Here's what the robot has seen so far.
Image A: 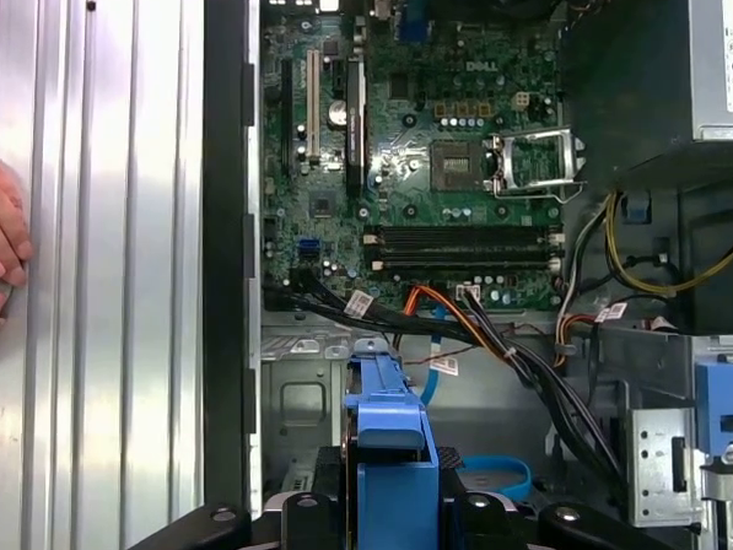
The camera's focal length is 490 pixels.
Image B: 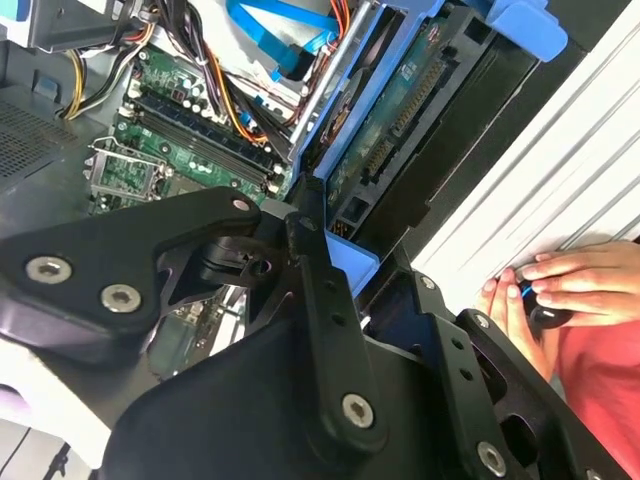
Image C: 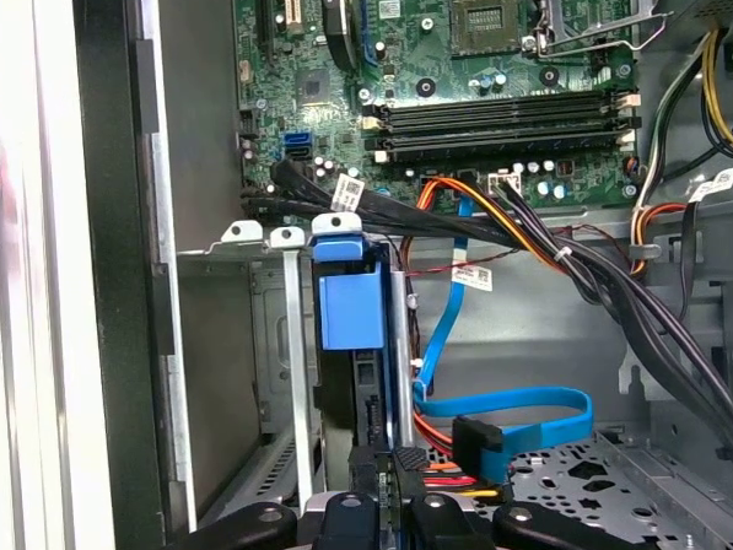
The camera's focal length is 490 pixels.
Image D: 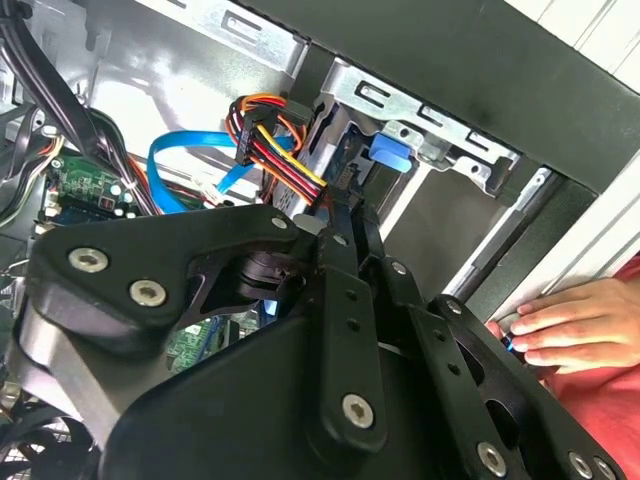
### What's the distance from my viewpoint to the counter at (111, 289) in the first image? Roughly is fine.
404 mm

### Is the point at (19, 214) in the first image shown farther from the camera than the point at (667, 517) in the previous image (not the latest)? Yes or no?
yes

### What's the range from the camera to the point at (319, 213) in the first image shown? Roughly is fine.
396 mm

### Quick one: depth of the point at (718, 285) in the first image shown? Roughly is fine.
375 mm

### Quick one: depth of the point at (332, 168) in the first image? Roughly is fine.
398 mm

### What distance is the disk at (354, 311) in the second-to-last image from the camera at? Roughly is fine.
172 mm

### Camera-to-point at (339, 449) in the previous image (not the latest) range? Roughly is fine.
179 mm

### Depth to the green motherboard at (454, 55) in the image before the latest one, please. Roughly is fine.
306 mm

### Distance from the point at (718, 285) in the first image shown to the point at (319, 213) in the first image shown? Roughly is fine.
313 mm

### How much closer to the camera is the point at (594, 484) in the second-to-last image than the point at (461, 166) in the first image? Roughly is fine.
149 mm

